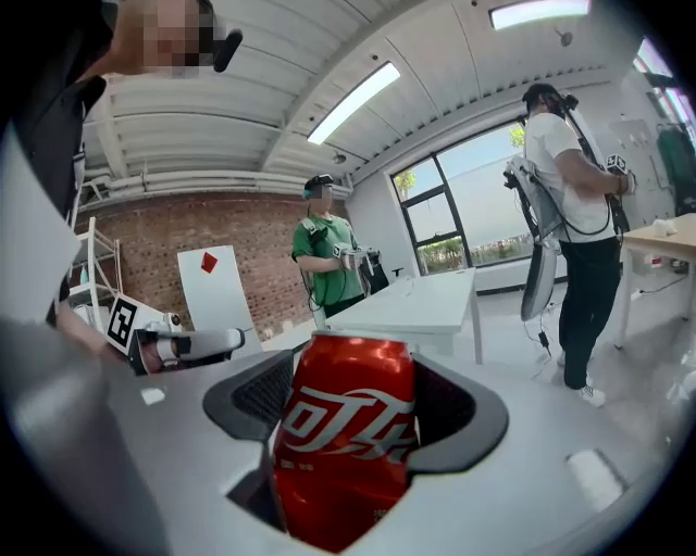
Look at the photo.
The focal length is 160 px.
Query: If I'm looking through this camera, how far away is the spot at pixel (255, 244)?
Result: 2.08 m.
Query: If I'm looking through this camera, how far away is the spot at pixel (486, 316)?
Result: 1.56 m.
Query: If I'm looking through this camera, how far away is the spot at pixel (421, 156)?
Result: 2.41 m.
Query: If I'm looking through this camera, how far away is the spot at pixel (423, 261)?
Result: 2.97 m.
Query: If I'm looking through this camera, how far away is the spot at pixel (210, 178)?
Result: 1.44 m.
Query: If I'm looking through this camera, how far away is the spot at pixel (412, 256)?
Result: 2.92 m.
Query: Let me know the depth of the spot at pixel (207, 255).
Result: 1.17 m.
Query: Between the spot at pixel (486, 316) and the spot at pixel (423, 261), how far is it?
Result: 1.60 m.
